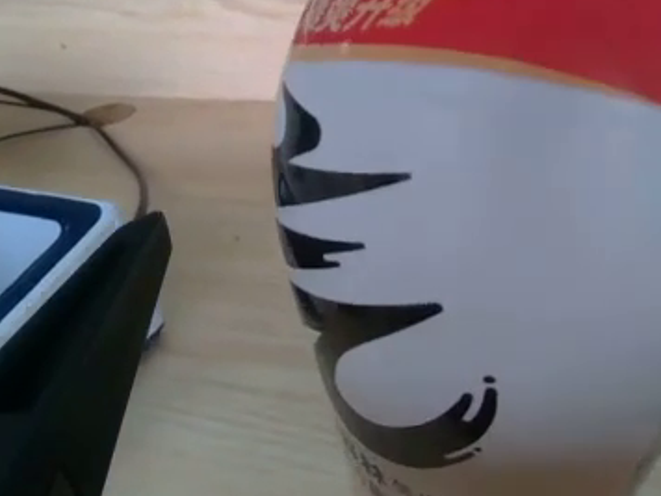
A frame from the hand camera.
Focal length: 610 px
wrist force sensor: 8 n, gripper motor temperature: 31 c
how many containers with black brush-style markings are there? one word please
one
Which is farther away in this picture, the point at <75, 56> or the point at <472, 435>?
the point at <75, 56>
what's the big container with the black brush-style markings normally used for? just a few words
holding a drink
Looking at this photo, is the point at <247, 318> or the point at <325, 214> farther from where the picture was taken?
the point at <247, 318>
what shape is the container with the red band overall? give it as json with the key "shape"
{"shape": "cylindrical"}
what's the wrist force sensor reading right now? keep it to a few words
8 n
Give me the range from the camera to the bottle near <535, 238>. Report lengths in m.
~0.060 metres
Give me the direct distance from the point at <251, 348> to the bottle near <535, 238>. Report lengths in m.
~0.237 metres
